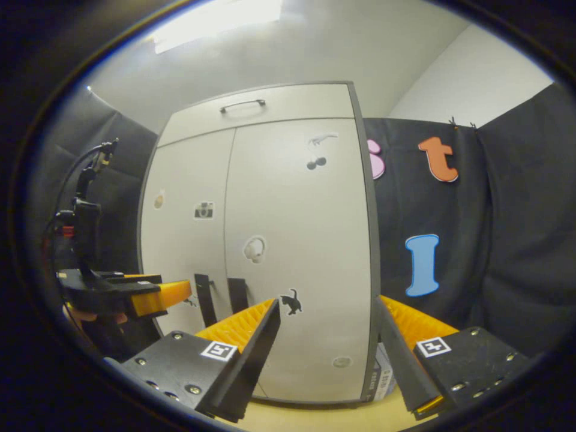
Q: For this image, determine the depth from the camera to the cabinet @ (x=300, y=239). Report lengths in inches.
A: 12.3 in
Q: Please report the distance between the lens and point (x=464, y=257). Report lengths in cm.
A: 56.3 cm
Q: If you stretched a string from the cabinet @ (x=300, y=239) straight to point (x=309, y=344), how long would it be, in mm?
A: 226 mm
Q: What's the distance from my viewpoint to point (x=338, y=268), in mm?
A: 295 mm
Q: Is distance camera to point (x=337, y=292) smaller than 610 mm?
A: Yes
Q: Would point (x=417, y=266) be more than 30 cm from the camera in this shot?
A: Yes
